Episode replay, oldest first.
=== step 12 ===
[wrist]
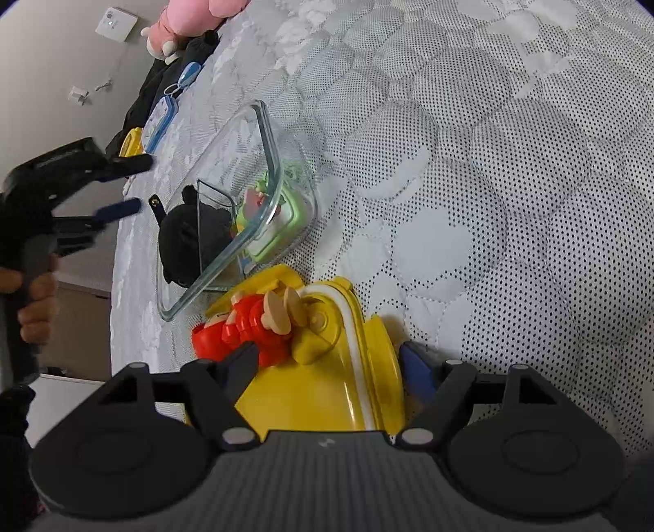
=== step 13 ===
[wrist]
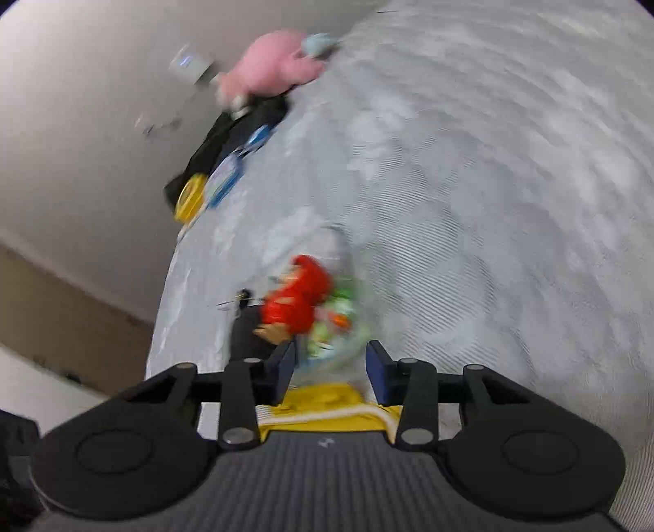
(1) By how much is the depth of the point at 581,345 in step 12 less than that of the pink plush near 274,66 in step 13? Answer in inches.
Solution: 27.1in.
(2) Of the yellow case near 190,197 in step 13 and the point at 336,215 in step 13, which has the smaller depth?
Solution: The point at 336,215 in step 13.
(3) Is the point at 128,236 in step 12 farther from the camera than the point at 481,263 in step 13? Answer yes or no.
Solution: Yes.
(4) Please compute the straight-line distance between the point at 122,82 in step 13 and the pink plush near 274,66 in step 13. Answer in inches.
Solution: 31.3in.
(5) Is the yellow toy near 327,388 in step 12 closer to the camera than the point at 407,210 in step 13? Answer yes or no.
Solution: Yes.
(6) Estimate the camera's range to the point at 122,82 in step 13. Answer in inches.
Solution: 36.7in.
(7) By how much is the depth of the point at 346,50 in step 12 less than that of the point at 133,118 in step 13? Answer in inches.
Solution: 33.0in.
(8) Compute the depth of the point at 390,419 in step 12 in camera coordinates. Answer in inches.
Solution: 5.5in.
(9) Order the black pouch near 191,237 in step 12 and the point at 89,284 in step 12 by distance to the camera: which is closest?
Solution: The black pouch near 191,237 in step 12.
